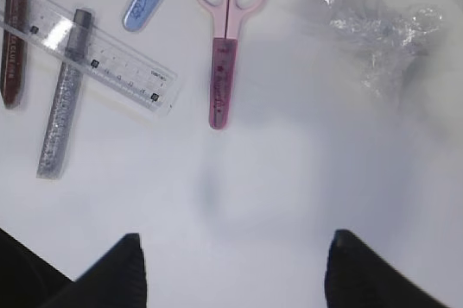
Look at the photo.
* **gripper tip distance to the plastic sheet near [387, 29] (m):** 0.263
